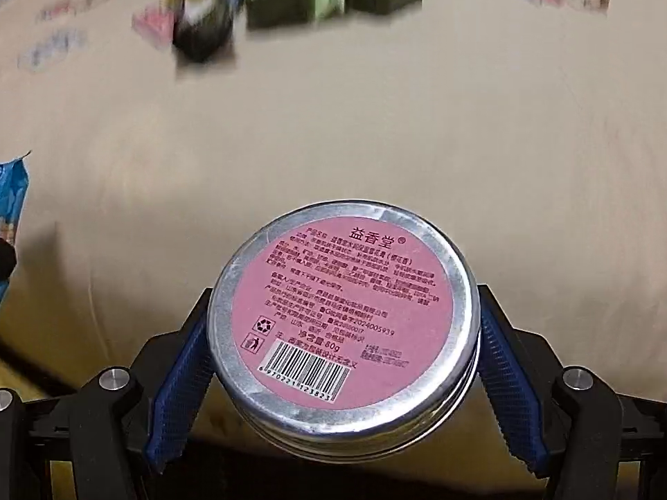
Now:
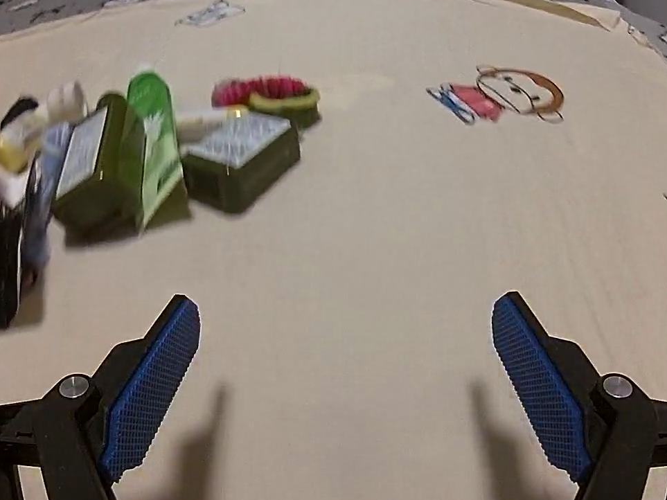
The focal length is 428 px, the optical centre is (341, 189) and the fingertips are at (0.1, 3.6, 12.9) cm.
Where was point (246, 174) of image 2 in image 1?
out of view
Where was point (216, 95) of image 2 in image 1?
out of view
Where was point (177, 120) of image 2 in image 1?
out of view
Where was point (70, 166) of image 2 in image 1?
out of view
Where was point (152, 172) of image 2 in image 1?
out of view
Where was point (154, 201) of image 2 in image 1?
[323, 10]
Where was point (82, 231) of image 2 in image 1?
[265, 25]
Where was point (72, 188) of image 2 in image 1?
out of view
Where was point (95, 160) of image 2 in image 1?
out of view
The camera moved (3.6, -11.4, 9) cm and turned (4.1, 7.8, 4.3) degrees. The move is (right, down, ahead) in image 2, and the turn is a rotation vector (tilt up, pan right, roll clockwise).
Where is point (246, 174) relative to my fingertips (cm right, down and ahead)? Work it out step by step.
In image 1: out of view, so can't triangulate
Depth by eye ~ 21.1 cm
Right of the camera = (x - centre x) * depth / focal length = (246 - 341) * 21.1 / 428 = -4.7 cm
Down from the camera = (y - centre y) * depth / focal length = (174 - 189) * 21.1 / 428 = -0.7 cm
Offset = (right, down, depth) - fingertips = (-4.7, -0.7, 21.1) - (0.1, 3.6, 12.9) = (-4.8, -4.3, 8.2) cm
Between the fingers? no
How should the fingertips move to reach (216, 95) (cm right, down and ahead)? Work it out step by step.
In image 1: out of view, so can't triangulate
Depth by eye ~ 28.0 cm
Right of the camera ~ -8.6 cm
Down from the camera ~ -6.4 cm
Offset = (right, down, depth) - fingertips = (-8.6, -6.4, 28.0) - (0.1, 3.6, 12.9) = (-8.7, -10.0, 15.1) cm
Between the fingers? no
